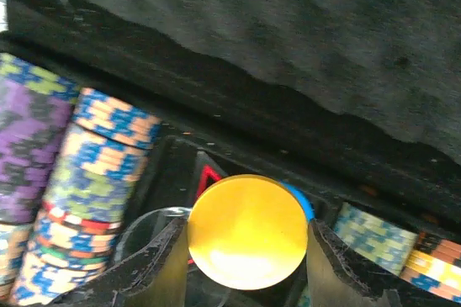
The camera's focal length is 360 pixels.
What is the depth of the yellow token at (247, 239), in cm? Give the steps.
Real size: about 4.7 cm
Endpoints: (247, 175), (247, 289)
Size in pixels = 289 - 175 = 114 px
Depth = focal length * real size / size in pixels = 360 * 4.7 / 114 = 14.8 cm
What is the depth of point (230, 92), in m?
0.172
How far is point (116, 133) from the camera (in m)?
0.171
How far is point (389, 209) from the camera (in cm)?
17.6
